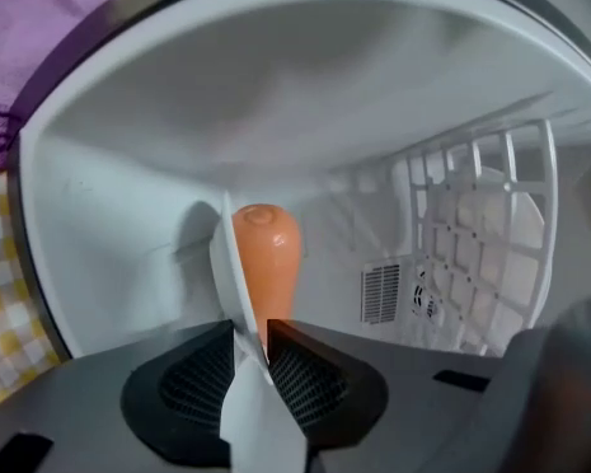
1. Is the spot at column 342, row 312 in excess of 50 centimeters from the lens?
Nope
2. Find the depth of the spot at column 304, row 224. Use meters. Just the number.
0.222
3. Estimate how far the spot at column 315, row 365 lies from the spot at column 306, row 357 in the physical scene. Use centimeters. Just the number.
0.6
